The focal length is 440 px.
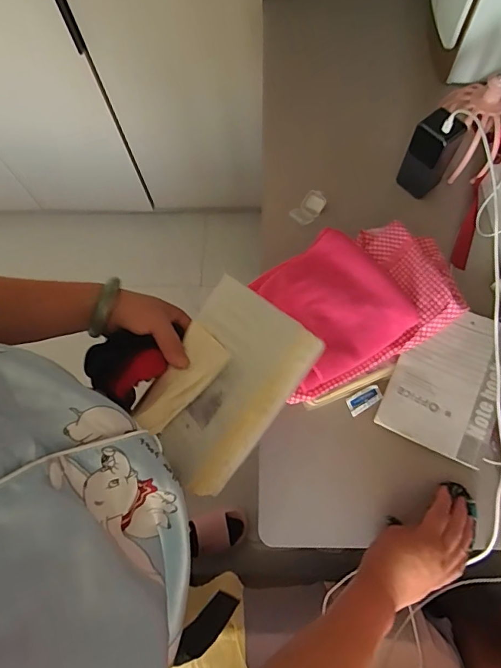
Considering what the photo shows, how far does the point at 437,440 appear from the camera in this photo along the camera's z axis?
554 mm

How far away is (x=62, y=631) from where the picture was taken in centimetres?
20.3

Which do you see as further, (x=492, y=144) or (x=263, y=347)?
(x=492, y=144)

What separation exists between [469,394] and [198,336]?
0.361 metres

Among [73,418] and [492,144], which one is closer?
[73,418]

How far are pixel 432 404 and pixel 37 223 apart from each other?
169.0 cm

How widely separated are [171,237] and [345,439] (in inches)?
51.46

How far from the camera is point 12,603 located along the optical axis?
0.197m

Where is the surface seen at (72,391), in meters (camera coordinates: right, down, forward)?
(-0.122, 0.039, 0.303)

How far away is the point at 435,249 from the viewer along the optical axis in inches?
24.22

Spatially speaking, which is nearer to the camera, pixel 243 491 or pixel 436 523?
pixel 436 523

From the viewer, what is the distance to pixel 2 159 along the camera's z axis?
63.19 inches

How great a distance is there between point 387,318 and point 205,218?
1.197 m

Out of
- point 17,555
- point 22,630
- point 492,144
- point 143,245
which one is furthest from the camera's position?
point 143,245

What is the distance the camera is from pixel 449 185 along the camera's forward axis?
691 mm

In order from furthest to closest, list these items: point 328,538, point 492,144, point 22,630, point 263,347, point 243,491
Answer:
1. point 243,491
2. point 492,144
3. point 328,538
4. point 263,347
5. point 22,630

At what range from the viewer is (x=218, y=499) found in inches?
50.63

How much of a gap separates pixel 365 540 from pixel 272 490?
0.419 ft

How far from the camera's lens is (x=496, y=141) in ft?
2.079

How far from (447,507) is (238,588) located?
0.608 m

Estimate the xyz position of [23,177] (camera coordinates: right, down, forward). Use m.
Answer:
(-0.879, -0.607, 1.677)

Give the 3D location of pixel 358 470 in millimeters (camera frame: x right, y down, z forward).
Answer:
(142, 179, 579)

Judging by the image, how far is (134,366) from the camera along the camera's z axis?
1.549ft
